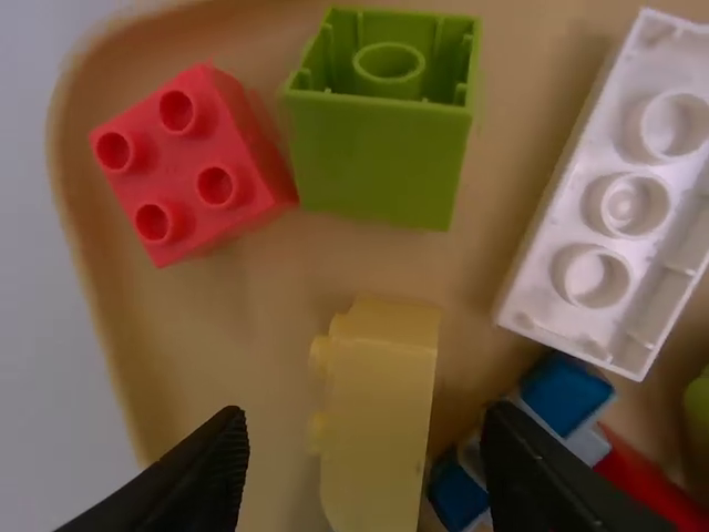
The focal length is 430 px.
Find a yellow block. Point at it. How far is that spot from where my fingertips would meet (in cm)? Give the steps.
Where the fingertips would meet: at (366, 427), depth ≈ 9.5 cm
Yellow block: at (374, 359), depth ≈ 8.1 cm
Forward = object depth − fingertip depth = 8.1 − 9.5 = -1.4 cm
Right of the fingertips ≈ 0.2 cm
Down from the fingertips ≈ -1.8 cm
Distance = √(forward² + right² + down²) = √((-1.4)² + 0.2² + (-1.8)²) = 2.3 cm
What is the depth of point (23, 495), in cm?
14.3
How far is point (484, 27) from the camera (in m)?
0.093
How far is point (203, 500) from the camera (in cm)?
7.2
